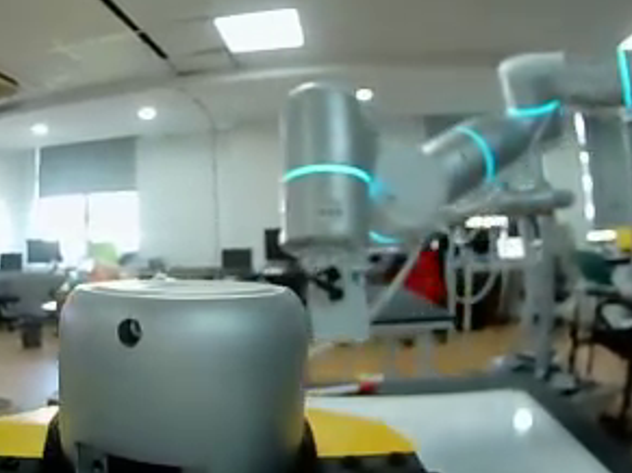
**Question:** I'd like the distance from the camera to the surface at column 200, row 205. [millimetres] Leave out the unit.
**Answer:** 5241

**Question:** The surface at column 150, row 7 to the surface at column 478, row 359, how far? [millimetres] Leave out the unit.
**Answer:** 3563

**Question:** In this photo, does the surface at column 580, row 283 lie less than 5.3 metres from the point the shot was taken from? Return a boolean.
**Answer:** true

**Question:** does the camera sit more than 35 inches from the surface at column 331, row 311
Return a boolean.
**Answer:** false

